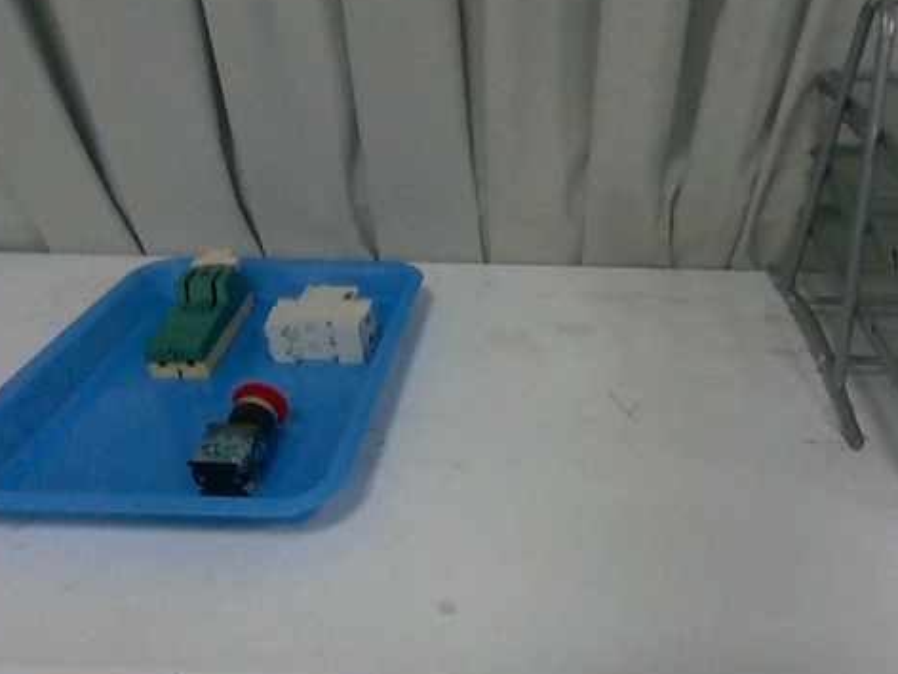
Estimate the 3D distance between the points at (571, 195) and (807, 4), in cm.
24.6
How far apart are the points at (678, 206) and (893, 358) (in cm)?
26.8
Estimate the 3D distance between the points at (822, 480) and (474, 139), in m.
0.420
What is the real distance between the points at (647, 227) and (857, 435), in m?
0.285
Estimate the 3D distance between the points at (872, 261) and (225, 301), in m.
0.506
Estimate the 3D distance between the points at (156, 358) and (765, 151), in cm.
53.2
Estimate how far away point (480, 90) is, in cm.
64.0
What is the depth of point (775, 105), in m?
0.630
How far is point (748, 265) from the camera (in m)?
0.749
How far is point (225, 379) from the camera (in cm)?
57.8
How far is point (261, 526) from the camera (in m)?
0.445
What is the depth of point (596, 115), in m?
0.639
